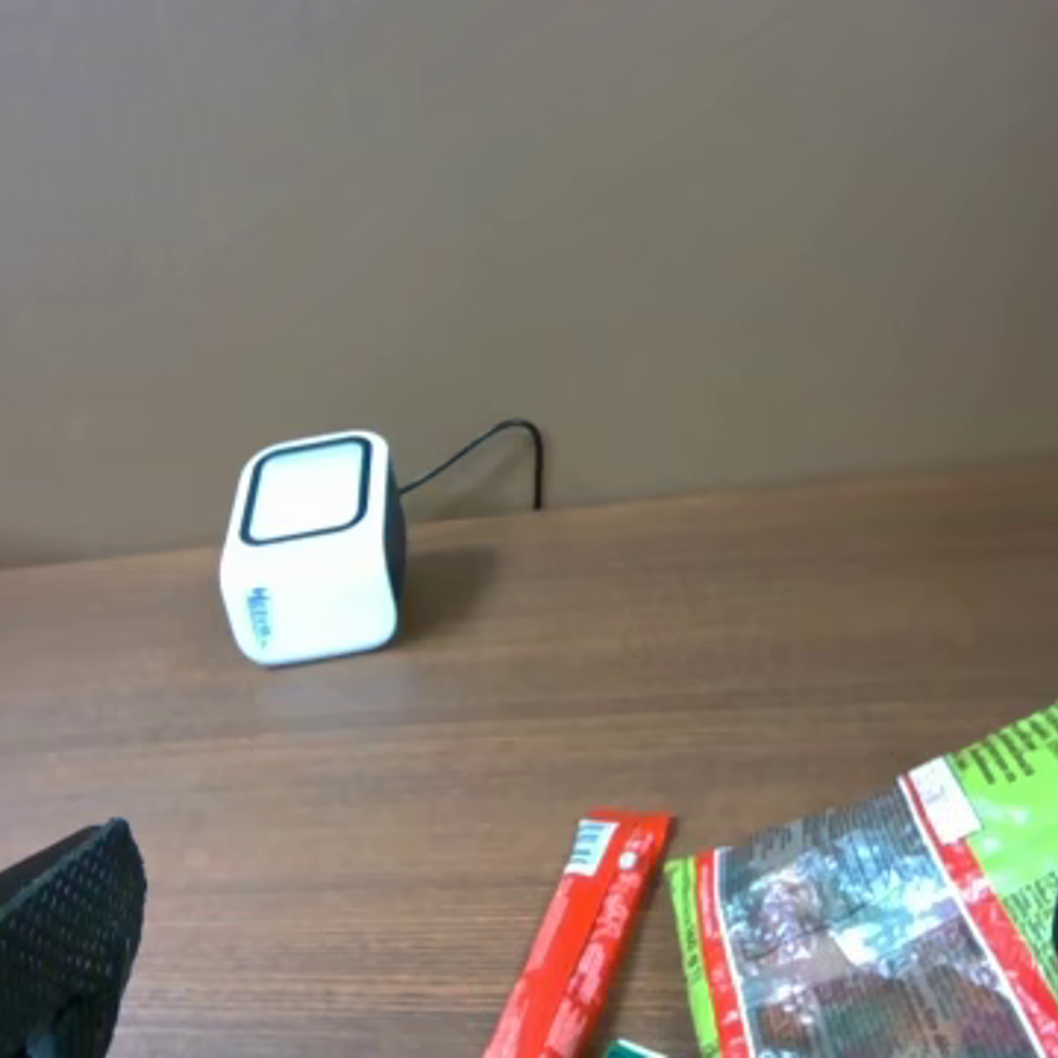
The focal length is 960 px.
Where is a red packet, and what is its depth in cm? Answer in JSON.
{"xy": [553, 1003], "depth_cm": 29.4}
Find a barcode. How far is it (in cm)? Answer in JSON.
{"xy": [592, 833], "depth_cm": 35.8}
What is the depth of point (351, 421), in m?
0.639
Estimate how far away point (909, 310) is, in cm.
56.9
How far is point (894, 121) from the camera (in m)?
0.520
